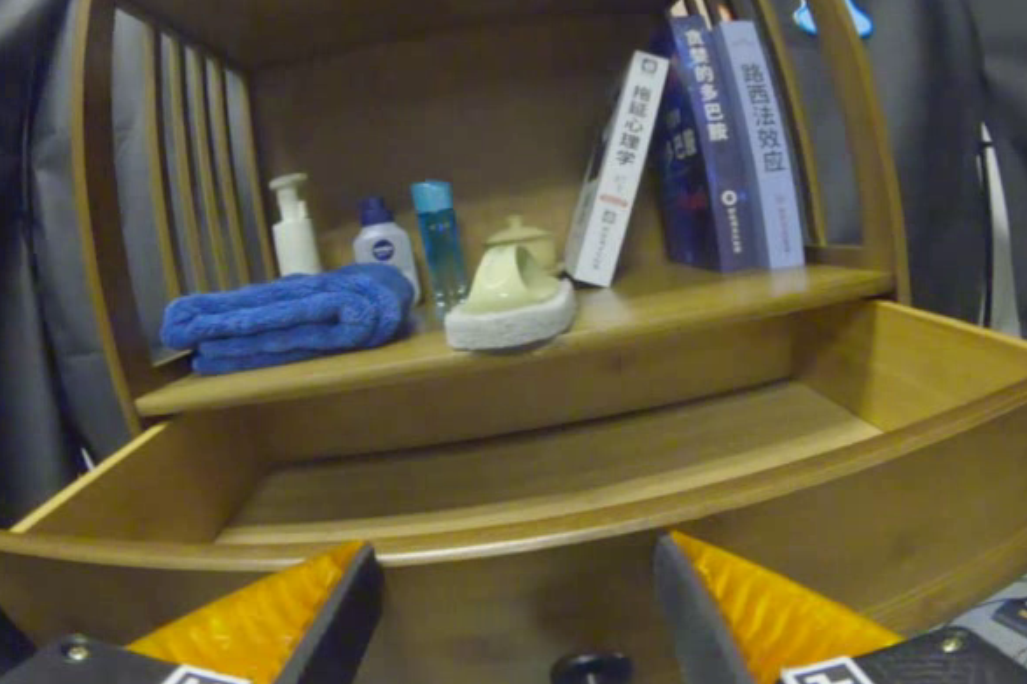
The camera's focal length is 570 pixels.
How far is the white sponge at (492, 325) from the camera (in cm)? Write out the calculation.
Actual size: about 7.8 cm
Opposite edges: (446, 338), (574, 303)
Apparent size = sqrt((574 - 446)^2 + (338 - 303)^2) = 133 px
Depth = focal length * actual size / apparent size = 570 * 7.8 / 133 = 33.4 cm
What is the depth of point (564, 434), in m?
0.45
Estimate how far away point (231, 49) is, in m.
0.51
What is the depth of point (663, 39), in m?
0.46
